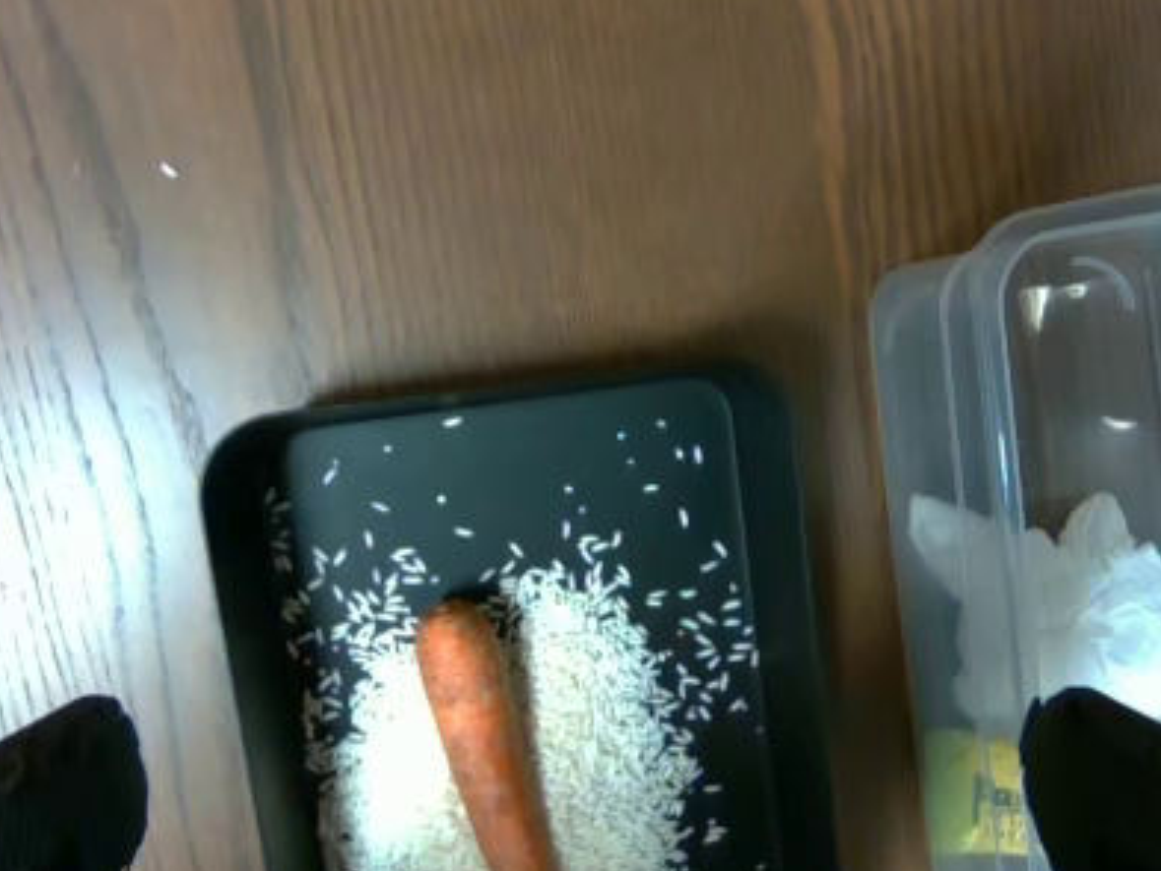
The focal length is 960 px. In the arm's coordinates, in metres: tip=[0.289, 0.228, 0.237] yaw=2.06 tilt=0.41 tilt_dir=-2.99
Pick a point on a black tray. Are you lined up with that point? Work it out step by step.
Black tray: at (527, 444)
Going straight down, the gripper lands at: (473, 449)
Offset right in the image ≈ 0.019 m
Offset up in the image ≈ 0.002 m
Image right, in the arm's axes = (cos(yaw), sin(yaw)) = (cos(2.06), sin(2.06)) = (-0.470, 0.883)
Image up, in the arm's axes = (-sin(yaw), cos(yaw)) = (-0.883, -0.470)
Move = offset right × image right + offset up × image up = 0.019 × (-0.470, 0.883) + 0.002 × (-0.883, -0.470) = (-0.011, 0.016) m
New position = tip + move = (0.289, 0.228) + (-0.011, 0.016) = (0.278, 0.244) m
Distance to move = √((-0.011)² + 0.016²) = 0.019 m
Lined up (within 0.02 m)? 0.019 < 0.02, so yes
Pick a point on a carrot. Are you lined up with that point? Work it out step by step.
Carrot: at (462, 665)
Going straight down, the gripper lands at: (473, 449)
Offset right in the image ≈ -0.004 m
Offset up in the image ≈ -0.069 m
Image right, in the arm's axes = (cos(yaw), sin(yaw)) = (cos(2.06), sin(2.06)) = (-0.470, 0.883)
Image up, in the arm's axes = (-sin(yaw), cos(yaw)) = (-0.883, -0.470)
Move = offset right × image right + offset up × image up = -0.004 × (-0.470, 0.883) + (-0.069) × (-0.883, -0.470) = (0.063, 0.029) m
New position = tip + move = (0.289, 0.228) + (0.063, 0.029) = (0.352, 0.257) m
Distance to move = √(0.063² + 0.029²) = 0.069 m
Lined up (within 0.02 m)? 0.069 ≥ 0.02, so no
